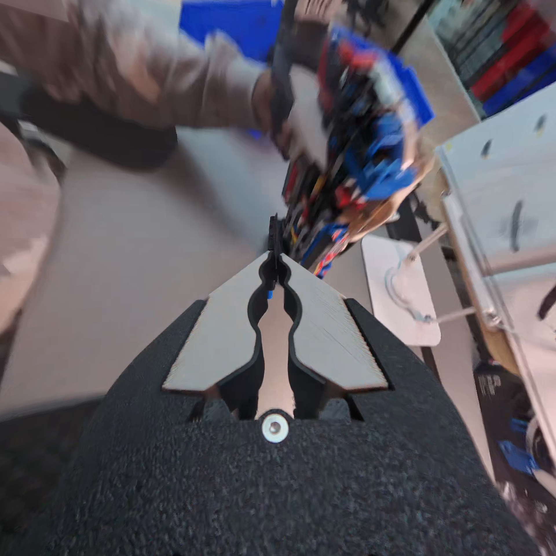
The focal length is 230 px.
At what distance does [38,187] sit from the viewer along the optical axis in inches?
10.43

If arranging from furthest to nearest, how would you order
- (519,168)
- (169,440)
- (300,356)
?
(519,168)
(300,356)
(169,440)

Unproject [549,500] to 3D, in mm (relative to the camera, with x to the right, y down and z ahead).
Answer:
(398, 326, 342)

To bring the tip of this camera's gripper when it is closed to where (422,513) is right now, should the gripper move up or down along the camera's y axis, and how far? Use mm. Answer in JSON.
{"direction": "down", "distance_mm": 55}

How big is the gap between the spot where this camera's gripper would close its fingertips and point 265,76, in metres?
0.23

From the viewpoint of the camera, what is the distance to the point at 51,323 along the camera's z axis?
247 millimetres

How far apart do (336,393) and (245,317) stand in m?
0.04

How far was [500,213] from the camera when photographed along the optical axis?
0.30m

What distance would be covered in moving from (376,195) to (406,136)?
0.04 metres

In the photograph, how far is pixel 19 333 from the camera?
23.5cm

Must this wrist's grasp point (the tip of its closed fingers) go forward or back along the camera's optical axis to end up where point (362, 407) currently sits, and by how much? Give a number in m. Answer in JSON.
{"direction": "back", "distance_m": 0.093}

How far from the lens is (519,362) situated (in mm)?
266

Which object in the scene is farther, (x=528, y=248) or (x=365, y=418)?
(x=528, y=248)

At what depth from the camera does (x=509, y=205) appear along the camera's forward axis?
0.30 meters

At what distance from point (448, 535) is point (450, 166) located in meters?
0.46

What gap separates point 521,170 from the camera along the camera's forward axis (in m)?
0.30

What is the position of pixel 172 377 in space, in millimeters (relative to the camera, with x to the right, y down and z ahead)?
(-30, 28, 66)

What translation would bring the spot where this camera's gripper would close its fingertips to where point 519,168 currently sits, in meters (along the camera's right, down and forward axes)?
(0.317, -0.130, 0.153)

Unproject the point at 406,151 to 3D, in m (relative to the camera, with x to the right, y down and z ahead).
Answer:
(0.075, -0.074, 0.136)

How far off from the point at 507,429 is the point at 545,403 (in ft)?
0.73

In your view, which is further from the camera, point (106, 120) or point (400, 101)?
point (106, 120)

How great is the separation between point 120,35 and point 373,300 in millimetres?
504

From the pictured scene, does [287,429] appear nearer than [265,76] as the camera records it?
Yes

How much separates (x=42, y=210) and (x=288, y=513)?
373 millimetres

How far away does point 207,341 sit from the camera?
77 mm

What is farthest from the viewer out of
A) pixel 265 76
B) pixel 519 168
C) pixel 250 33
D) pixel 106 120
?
pixel 250 33

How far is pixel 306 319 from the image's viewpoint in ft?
0.28
